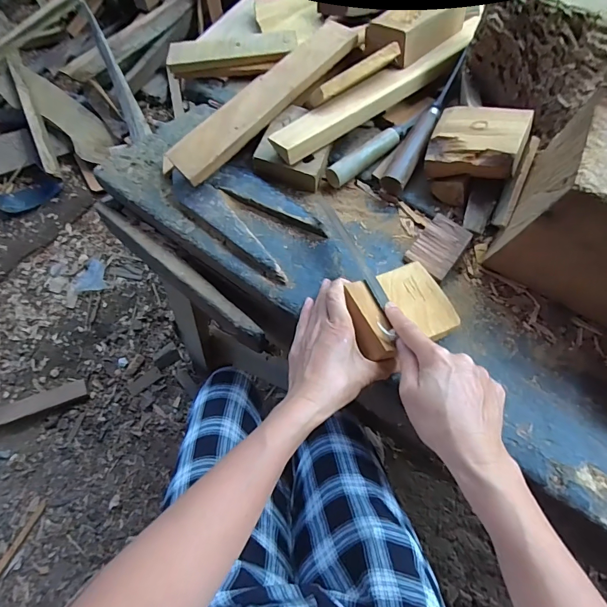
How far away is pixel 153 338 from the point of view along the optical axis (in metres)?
1.145

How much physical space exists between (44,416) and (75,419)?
0.255ft

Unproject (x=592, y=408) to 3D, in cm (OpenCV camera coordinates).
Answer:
(30.5, 11.1, 41.9)

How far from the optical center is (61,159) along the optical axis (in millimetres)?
1283

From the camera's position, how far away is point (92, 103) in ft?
4.237

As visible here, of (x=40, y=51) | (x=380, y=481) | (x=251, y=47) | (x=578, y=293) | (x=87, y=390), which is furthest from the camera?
(x=40, y=51)

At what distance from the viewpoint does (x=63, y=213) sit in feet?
4.138

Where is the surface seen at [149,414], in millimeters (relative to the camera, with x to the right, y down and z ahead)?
(-415, 300, 1069)

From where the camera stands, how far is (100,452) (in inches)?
40.52

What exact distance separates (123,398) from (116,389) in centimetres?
3.3

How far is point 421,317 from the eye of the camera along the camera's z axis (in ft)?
1.403

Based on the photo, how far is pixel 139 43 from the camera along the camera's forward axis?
4.282 feet

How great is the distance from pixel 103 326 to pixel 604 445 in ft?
3.781

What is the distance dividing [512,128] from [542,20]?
0.125 m

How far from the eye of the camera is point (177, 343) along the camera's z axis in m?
1.112

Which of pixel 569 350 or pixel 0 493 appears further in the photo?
pixel 0 493

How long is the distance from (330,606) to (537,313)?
37.7 centimetres

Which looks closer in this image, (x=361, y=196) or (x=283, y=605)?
(x=283, y=605)

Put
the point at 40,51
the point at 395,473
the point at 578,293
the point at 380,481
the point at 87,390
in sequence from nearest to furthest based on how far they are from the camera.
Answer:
the point at 578,293
the point at 380,481
the point at 395,473
the point at 87,390
the point at 40,51

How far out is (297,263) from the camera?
49.5cm

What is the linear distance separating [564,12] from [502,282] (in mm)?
305

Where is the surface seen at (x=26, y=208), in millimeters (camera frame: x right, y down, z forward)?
(-858, -295, 1227)

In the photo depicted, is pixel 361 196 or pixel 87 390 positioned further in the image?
pixel 87 390
